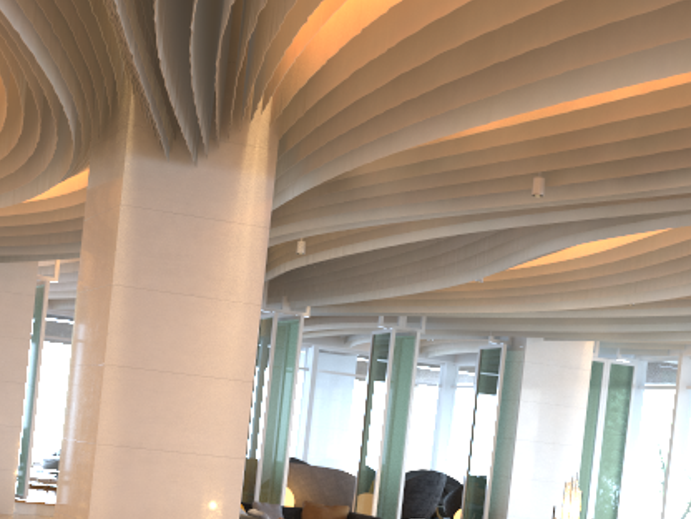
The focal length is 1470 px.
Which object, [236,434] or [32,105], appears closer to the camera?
[236,434]

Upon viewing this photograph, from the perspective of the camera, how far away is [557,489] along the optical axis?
78.6 ft

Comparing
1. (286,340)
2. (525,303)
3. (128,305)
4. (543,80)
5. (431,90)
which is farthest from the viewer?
(286,340)

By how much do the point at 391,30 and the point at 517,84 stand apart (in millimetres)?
888

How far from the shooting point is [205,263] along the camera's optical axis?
11.8 m

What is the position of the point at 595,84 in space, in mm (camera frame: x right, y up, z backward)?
(1373, 947, -8479)

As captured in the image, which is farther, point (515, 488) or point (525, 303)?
point (515, 488)

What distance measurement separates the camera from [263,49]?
980 centimetres

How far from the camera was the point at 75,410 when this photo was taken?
12145mm

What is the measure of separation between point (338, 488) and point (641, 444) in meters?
5.20

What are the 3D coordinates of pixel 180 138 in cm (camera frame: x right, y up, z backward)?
(-131, 94, -1184)

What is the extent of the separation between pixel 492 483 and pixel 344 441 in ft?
23.3

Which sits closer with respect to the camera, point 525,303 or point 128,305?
point 128,305

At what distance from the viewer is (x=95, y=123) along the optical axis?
41.9 ft

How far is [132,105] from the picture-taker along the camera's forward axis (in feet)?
38.4

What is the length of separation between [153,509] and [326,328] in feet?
48.6

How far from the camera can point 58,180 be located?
43.1 feet

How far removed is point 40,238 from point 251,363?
7485 mm

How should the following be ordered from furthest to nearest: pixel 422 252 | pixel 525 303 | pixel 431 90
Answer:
pixel 525 303
pixel 422 252
pixel 431 90

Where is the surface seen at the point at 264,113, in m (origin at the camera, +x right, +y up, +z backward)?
(-0.66, 1.15, -12.13)

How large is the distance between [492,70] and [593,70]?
76 cm

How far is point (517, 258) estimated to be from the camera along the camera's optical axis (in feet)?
50.8

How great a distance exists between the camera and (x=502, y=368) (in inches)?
947
